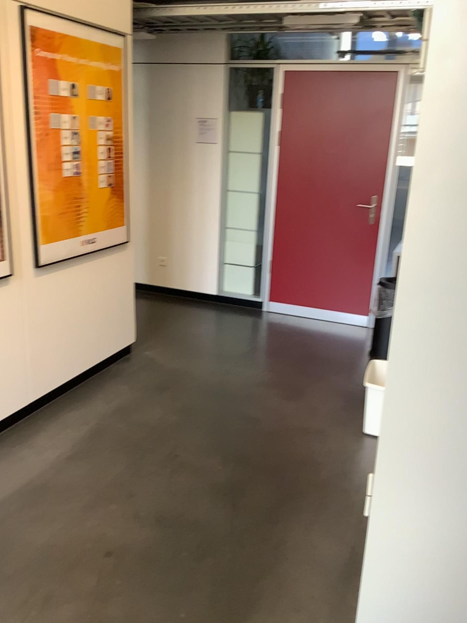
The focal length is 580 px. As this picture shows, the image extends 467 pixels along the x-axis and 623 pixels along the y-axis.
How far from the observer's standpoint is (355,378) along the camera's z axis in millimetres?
4017

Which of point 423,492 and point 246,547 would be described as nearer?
point 423,492

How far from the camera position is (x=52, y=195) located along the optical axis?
125 inches

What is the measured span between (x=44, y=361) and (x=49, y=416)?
31 cm

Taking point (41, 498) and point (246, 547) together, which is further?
point (41, 498)

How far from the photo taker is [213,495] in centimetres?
268

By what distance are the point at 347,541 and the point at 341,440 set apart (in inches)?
32.9

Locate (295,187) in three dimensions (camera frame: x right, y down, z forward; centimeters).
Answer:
(53, -107, 497)

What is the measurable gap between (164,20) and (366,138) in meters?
1.84

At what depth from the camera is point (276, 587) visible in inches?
84.4

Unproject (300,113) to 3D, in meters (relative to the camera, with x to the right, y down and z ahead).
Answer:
(0.57, -1.67, 4.85)

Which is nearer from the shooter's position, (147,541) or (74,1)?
(147,541)

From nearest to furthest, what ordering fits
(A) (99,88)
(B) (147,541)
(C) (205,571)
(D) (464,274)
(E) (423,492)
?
1. (D) (464,274)
2. (E) (423,492)
3. (C) (205,571)
4. (B) (147,541)
5. (A) (99,88)

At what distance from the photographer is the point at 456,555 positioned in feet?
3.44

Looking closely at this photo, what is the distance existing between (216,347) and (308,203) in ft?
5.07

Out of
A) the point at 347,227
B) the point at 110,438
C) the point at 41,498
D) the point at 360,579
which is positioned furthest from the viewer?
the point at 347,227

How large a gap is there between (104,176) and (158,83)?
1709 millimetres

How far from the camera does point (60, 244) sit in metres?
3.31

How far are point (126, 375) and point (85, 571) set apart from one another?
177 cm

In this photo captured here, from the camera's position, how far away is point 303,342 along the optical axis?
15.2 feet

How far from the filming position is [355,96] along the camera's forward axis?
4701 millimetres

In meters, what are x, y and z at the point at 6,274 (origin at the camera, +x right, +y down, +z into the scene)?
(-1.16, -0.19, 2.97)

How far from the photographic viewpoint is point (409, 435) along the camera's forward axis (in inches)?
40.3
